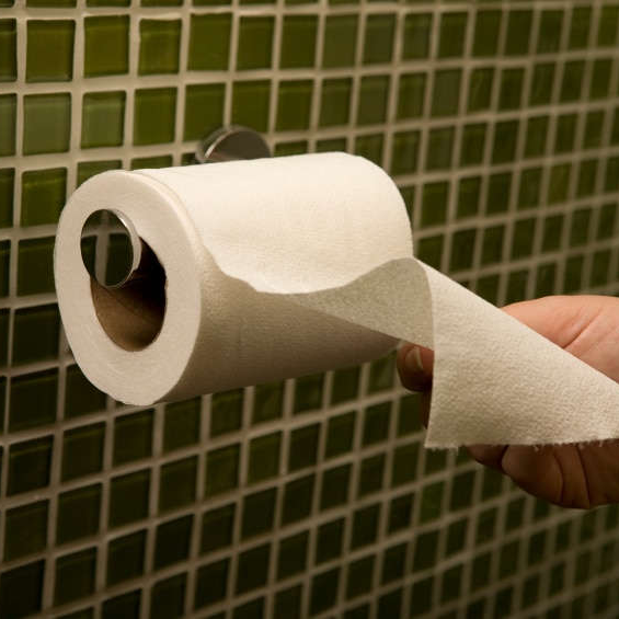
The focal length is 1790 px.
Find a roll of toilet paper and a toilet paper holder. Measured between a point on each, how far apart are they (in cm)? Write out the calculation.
Roll of toilet paper: pixel (313, 302), depth ~ 58.9 cm
Toilet paper holder: pixel (123, 239), depth ~ 62.5 cm
Offset in the image plane ~ 7.1 cm
Depth offset = 62.5 - 58.9 = 3.6 cm
Total distance = sqrt(offset in the image plane**2 + depth offset**2) = sqrt(7.1**2 + 3.6**2) = 8.0 cm
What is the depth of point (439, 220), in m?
0.846
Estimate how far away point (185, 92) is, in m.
0.722
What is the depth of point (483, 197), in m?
0.867
